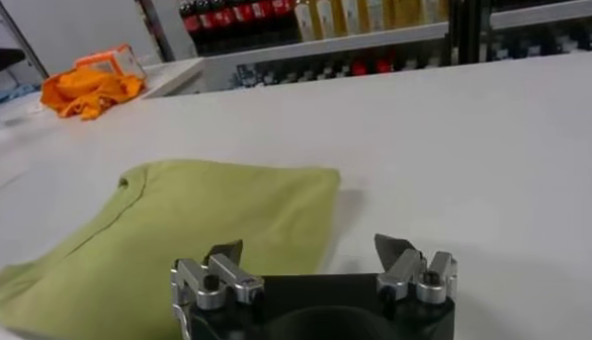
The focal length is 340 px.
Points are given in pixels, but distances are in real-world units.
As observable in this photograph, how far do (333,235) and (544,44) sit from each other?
3.446 ft

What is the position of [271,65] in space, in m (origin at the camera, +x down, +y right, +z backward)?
(-0.425, -0.099, -1.370)

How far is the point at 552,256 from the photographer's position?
0.218 metres

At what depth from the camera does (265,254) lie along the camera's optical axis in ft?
0.882

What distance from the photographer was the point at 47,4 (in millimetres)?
2107

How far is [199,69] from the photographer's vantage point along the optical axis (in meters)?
0.945

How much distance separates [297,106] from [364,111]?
112mm

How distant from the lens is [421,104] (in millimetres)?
419

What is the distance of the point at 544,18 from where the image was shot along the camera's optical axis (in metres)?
0.793

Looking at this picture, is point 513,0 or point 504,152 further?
point 513,0

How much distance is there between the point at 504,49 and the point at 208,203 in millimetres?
1061

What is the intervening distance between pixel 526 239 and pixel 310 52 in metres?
0.944

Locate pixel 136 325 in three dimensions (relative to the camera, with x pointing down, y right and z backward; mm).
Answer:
(110, -113, -236)

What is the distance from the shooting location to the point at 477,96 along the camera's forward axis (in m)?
0.401

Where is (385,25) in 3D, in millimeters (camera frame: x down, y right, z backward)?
(-413, 255, -958)

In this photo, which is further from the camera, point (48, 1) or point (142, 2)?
point (48, 1)

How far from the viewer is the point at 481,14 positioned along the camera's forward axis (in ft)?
2.539

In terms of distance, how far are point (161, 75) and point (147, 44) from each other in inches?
52.01

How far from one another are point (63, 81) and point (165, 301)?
2.673 feet

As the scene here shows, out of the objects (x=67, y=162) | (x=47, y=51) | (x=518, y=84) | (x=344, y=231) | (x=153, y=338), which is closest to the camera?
(x=153, y=338)

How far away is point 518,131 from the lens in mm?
330

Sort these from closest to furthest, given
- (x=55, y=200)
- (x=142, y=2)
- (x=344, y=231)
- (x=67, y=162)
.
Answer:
(x=344, y=231)
(x=55, y=200)
(x=67, y=162)
(x=142, y=2)
